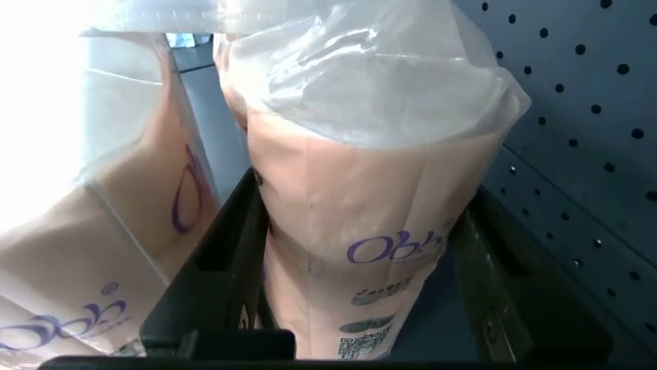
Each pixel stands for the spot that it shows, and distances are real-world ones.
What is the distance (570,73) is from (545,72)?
1.5 centimetres

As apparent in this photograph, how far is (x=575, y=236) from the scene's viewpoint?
0.738ft

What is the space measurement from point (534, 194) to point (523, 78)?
8.4 cm

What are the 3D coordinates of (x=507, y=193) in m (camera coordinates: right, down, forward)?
(0.143, 0.008, 0.268)

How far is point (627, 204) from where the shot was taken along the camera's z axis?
7.46 inches

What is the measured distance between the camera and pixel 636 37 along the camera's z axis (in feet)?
0.54

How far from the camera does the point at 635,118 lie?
0.17 metres

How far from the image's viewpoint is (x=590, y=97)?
19.0cm

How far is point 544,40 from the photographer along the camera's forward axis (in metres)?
0.20

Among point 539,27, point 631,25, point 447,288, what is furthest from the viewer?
point 447,288

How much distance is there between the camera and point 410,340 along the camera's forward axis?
22.6 cm

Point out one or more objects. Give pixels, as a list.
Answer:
- pink pack [380, 134]
- white pack [92, 256]

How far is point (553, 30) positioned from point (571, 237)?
0.14 metres

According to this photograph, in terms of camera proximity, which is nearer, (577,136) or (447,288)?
(577,136)

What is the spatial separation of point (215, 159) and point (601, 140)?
0.29 meters

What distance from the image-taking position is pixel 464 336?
0.22 meters

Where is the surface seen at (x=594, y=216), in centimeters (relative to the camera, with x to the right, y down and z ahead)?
(16.6, 2.0, 20.8)
